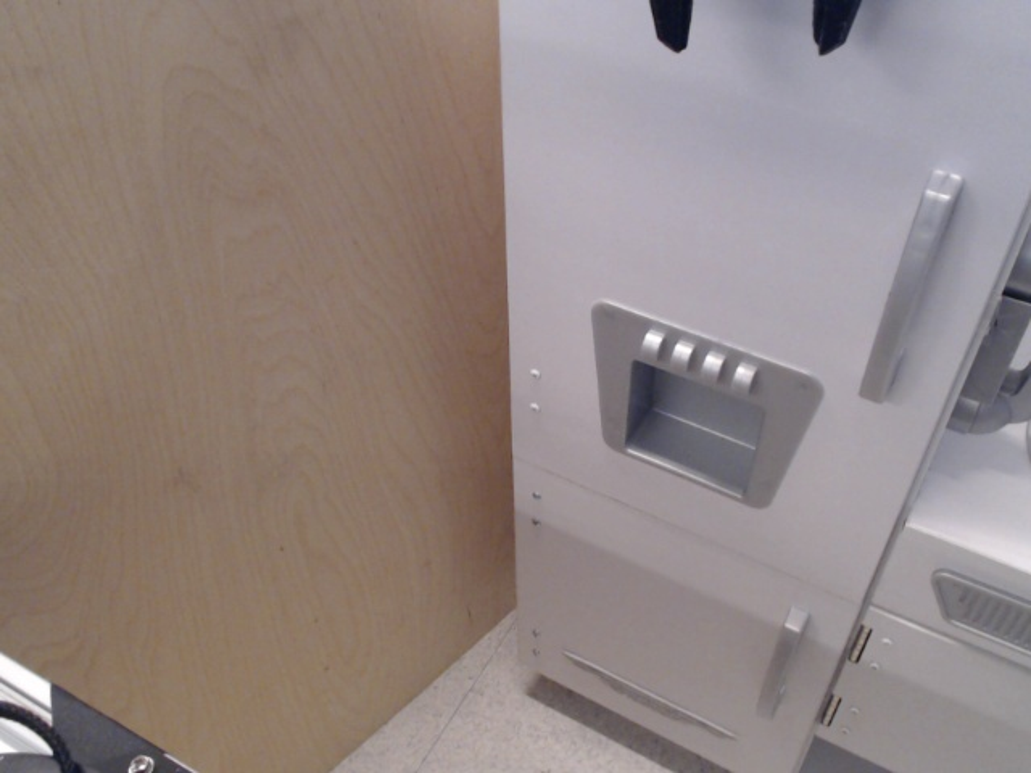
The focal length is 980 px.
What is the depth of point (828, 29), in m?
0.36
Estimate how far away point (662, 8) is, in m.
0.36
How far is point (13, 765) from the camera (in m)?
0.26
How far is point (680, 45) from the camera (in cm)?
37.6
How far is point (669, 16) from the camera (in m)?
0.37
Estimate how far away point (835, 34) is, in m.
0.36
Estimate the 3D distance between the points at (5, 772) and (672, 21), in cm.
32.6
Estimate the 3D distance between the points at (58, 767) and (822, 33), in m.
0.34
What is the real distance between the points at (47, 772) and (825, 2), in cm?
34.9
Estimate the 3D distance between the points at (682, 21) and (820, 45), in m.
0.05
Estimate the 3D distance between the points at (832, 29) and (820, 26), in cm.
0.6
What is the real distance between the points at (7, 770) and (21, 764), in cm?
0.4
